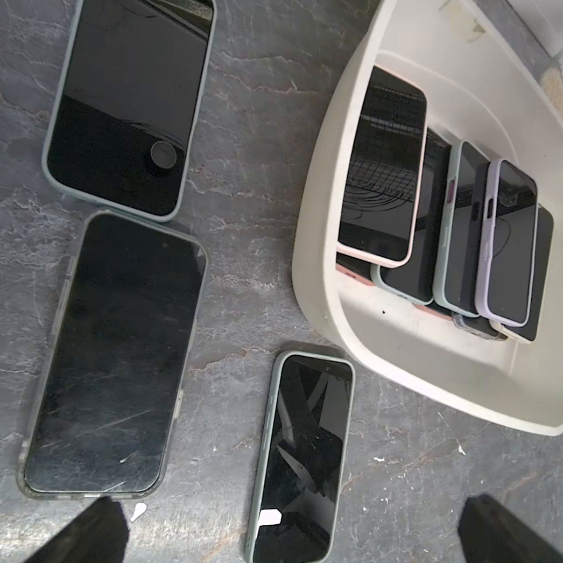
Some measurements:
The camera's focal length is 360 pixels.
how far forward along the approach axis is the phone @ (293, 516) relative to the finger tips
Around 0.114 m to go.
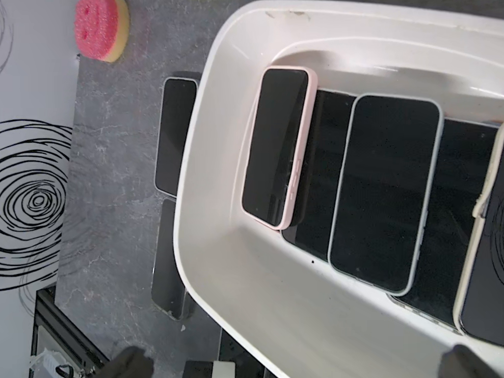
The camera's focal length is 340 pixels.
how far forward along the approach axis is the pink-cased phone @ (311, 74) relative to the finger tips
Around 0.263 m to go.
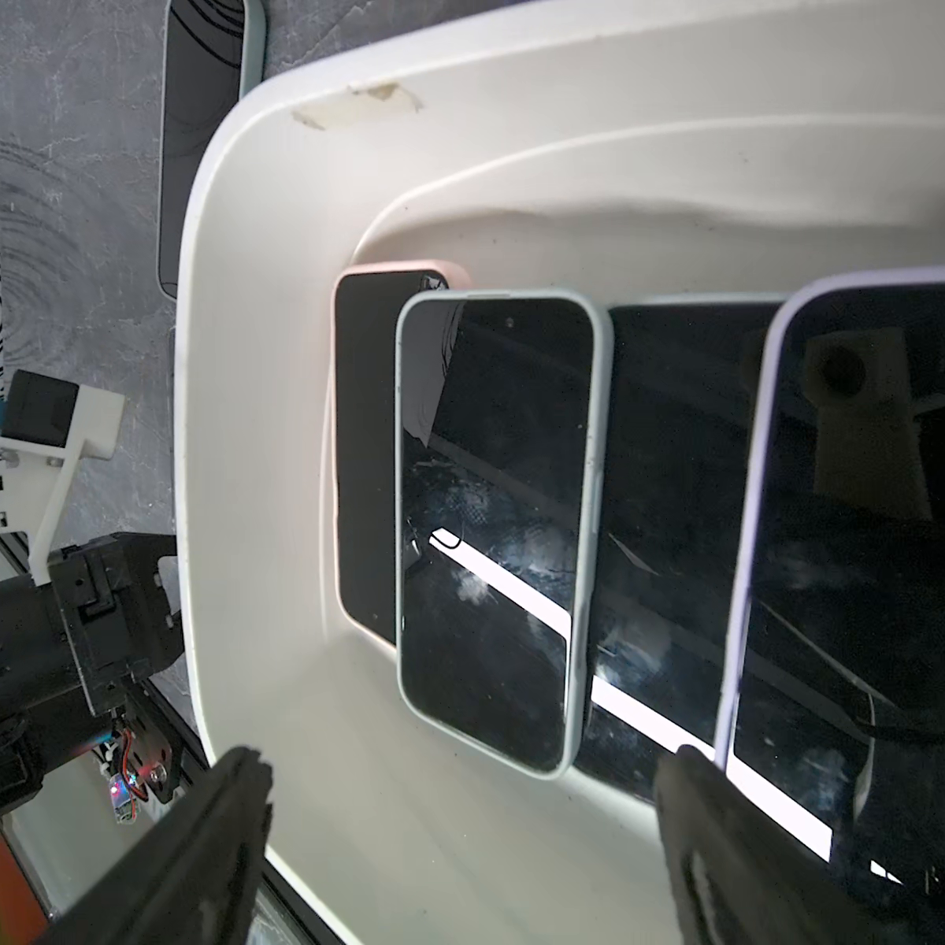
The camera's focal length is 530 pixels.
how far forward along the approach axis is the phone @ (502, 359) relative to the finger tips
Around 0.097 m to go.
